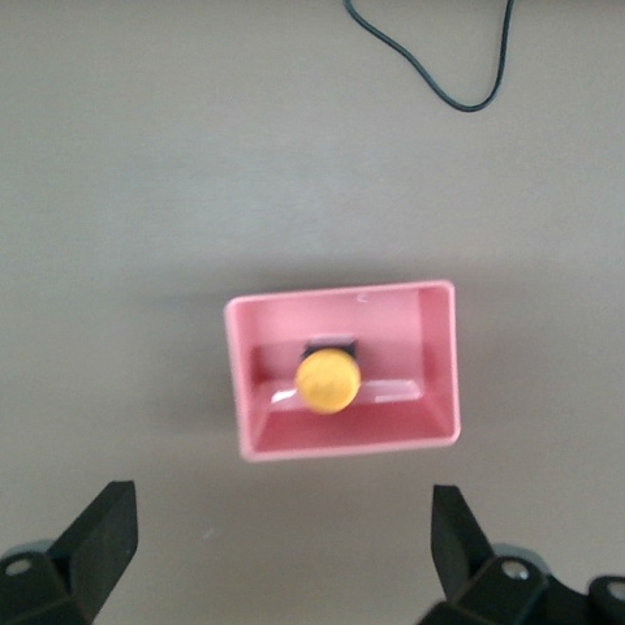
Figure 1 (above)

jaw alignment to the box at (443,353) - right: 9.7 centimeters; up: 1.0 centimeters
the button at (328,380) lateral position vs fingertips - right: 1.6 centimeters
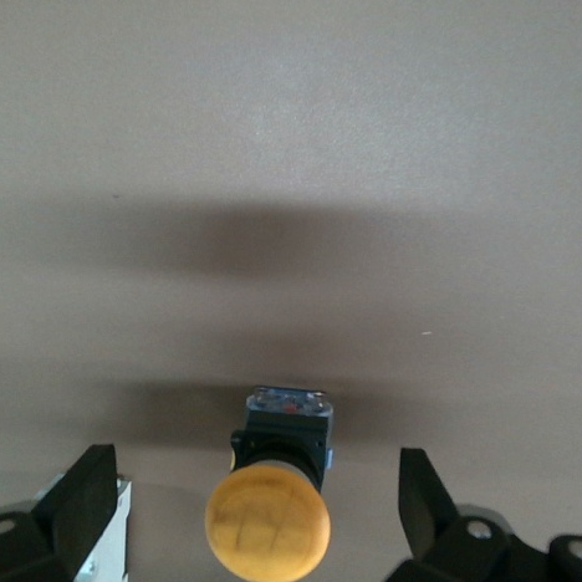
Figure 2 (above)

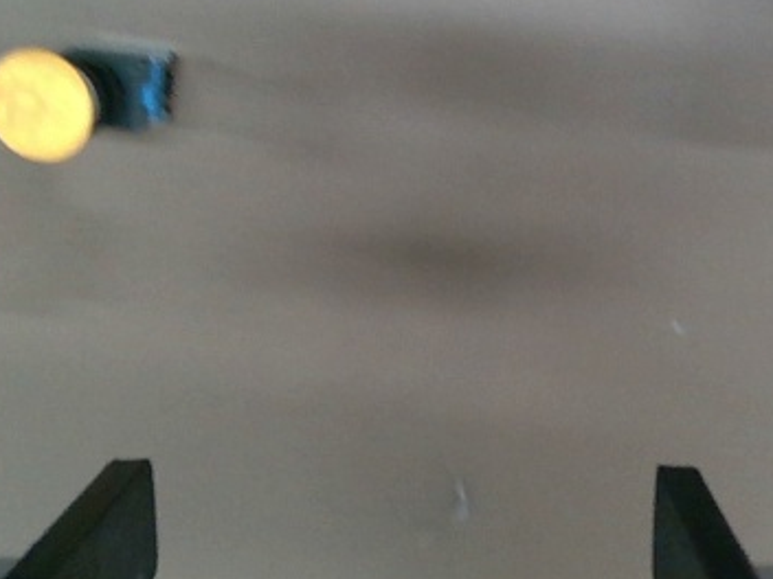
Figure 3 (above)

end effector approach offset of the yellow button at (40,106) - 14.0 centimeters
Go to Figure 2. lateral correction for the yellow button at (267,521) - right: 0.3 centimeters
